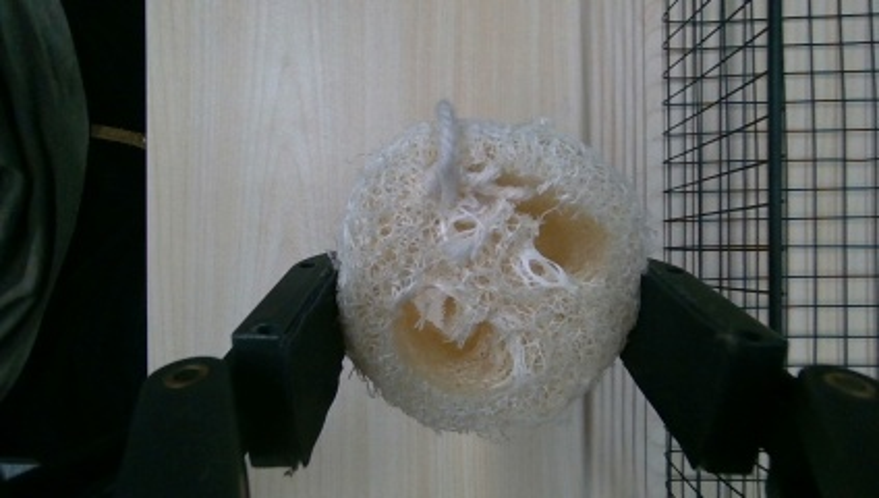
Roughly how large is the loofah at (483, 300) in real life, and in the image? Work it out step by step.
Physical size ≈ 5.7 cm
Opposite edges: (458, 430), (519, 125)
Size in pixels = √((519 − 458)² + (430 − 125)²) = 311 px
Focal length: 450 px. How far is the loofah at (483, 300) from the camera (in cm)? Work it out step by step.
Depth = focal length × physical size ÷ size in pixels = 450 × 5.7 ÷ 311 = 8.2 cm
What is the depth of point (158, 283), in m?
0.215
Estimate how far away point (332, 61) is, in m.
0.213
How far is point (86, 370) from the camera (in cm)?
30.7
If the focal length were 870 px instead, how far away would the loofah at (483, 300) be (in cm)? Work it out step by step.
Depth = focal length × physical size ÷ size in pixels = 870 × 5.7 ÷ 311 = 15.9 cm
